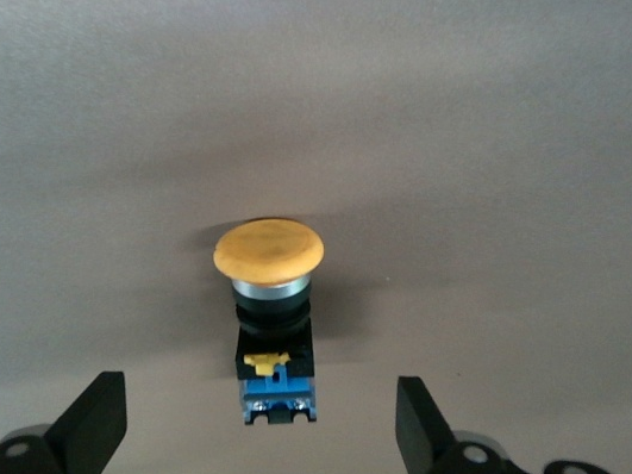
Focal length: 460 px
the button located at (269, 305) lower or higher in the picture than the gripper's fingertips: higher
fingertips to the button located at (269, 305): 3.5 centimeters
